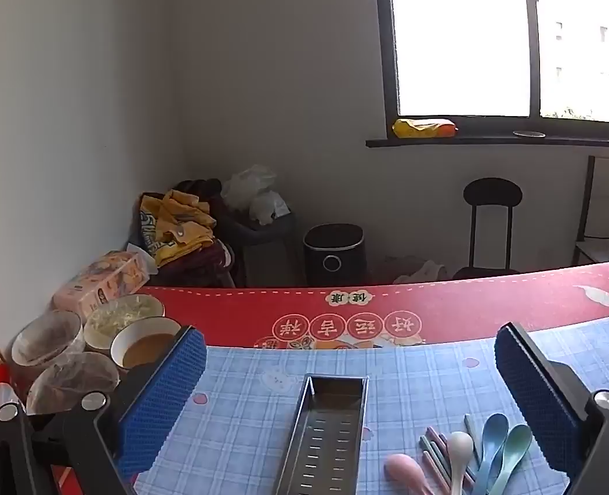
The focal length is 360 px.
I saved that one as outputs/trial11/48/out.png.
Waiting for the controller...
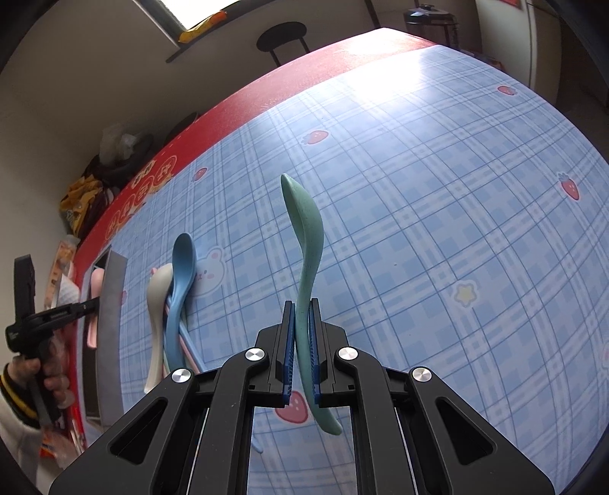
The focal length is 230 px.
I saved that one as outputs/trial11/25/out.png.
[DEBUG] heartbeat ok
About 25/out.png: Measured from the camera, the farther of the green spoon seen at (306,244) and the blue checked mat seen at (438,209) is the blue checked mat.
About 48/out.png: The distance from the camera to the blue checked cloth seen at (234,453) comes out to 44 centimetres.
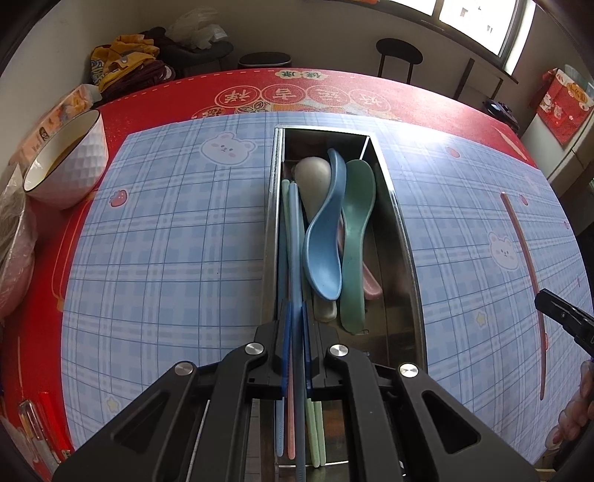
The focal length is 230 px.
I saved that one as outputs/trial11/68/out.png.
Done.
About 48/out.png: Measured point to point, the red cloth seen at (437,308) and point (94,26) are 120 centimetres apart.
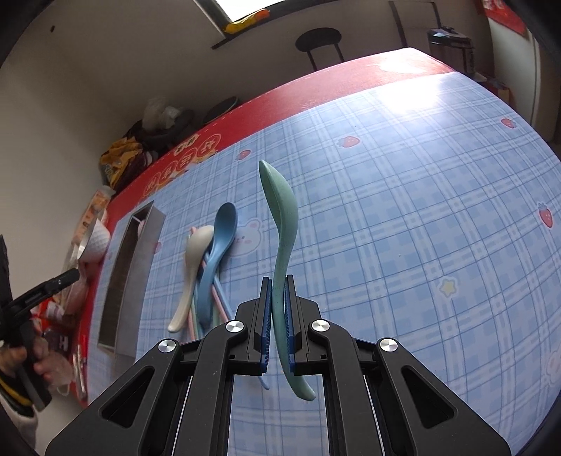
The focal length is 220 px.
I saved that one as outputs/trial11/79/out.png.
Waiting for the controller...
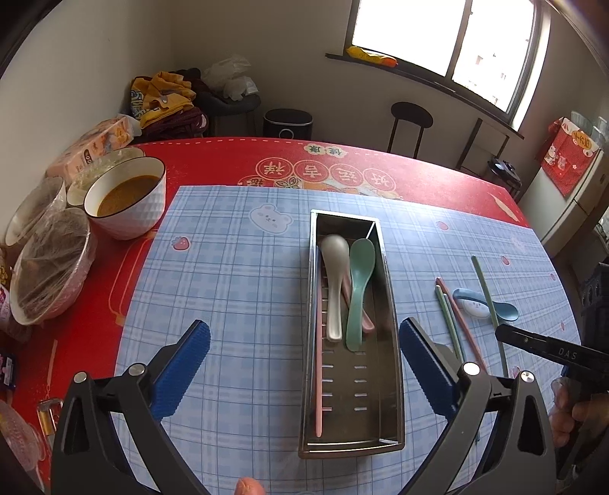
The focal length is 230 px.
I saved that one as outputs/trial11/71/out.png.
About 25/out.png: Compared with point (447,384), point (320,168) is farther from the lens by 11 centimetres.
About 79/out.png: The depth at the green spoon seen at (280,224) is 12 centimetres.
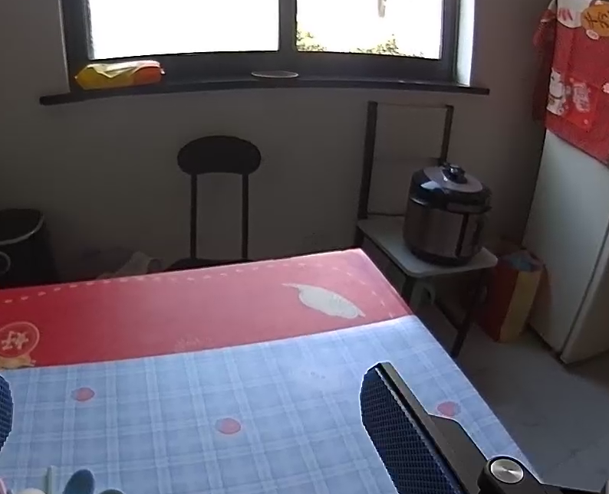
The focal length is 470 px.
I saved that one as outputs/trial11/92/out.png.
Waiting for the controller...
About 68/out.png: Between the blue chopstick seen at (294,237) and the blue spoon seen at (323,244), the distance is 2 centimetres.
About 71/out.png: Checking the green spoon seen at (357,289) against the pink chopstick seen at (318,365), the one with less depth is the pink chopstick.
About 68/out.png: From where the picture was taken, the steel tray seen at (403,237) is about 14 centimetres away.
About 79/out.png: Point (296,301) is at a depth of 9 centimetres.
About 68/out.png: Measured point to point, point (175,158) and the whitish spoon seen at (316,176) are 17 centimetres apart.
